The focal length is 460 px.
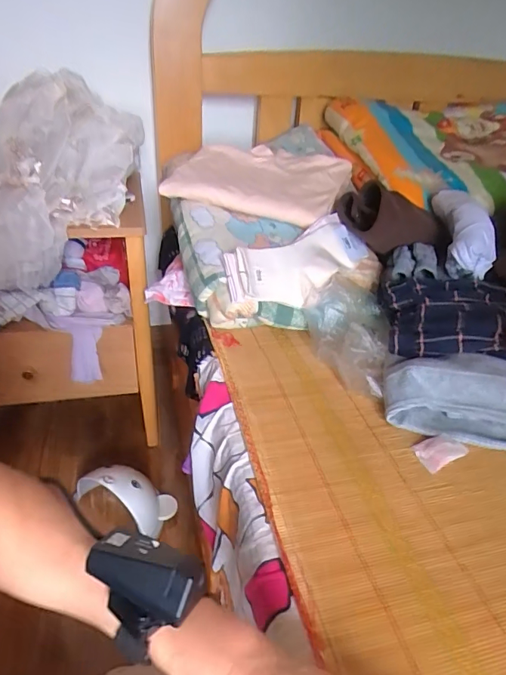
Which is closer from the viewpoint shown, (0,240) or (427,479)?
(427,479)

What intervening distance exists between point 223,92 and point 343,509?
0.963 metres

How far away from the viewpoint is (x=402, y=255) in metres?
0.734

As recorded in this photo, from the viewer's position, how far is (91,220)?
74.6cm

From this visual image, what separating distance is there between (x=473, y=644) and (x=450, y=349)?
1.075 ft

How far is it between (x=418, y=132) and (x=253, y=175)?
1.500 feet

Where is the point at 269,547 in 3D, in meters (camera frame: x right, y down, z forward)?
(0.015, 0.185, 0.407)

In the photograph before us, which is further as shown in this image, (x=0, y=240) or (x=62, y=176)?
(x=62, y=176)

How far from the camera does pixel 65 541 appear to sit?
308mm

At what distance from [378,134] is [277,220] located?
1.401ft

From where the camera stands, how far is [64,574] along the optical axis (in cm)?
30.1

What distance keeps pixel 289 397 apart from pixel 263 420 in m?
0.055

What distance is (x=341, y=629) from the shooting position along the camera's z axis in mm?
346

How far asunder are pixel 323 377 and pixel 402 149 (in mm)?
723

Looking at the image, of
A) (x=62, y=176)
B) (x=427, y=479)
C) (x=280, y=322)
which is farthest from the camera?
(x=62, y=176)

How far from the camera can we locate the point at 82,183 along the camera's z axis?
31.90 inches

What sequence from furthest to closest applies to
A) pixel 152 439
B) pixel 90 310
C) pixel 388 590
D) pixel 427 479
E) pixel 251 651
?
pixel 152 439
pixel 90 310
pixel 427 479
pixel 388 590
pixel 251 651

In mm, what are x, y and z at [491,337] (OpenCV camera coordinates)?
(296, 0, 573)

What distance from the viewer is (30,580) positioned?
30.8 centimetres

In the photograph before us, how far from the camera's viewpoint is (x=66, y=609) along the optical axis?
12.25 inches

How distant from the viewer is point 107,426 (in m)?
1.132

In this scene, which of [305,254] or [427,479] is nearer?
[427,479]

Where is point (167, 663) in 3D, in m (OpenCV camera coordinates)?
(-0.051, 0.195, 0.276)
